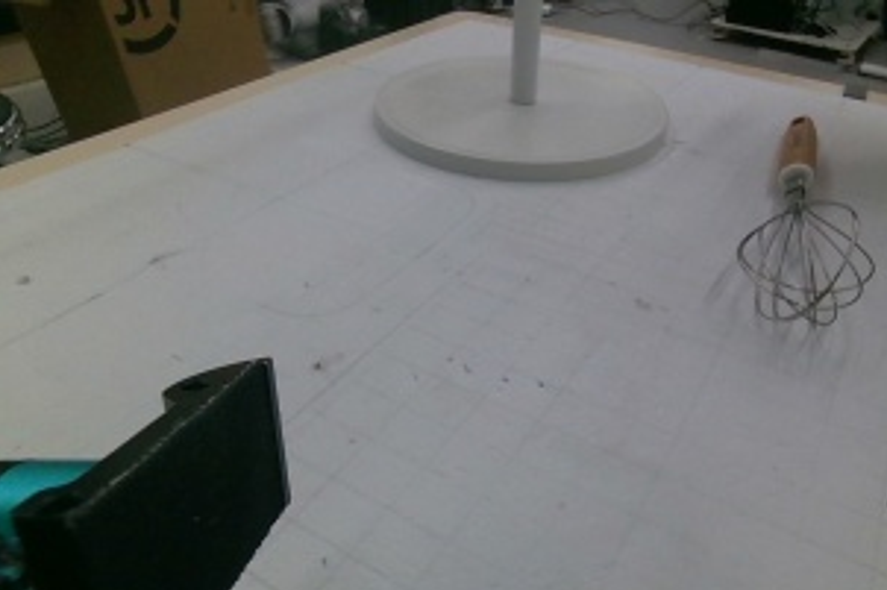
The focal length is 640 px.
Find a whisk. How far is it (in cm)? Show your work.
Location: (809, 265)
Opposite edges: (775, 214), (873, 262)
Apparent span = √((873 - 775)² + (262 - 214)²) = 109 px
Physical span ≈ 6.1 cm
Depth = focal length · physical span / apparent span = 640 · 6.1 / 109 = 35.8 cm
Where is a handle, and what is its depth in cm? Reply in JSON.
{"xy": [800, 142], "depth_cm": 41.7}
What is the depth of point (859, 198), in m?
0.408
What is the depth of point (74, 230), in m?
0.325
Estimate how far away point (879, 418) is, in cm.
25.4
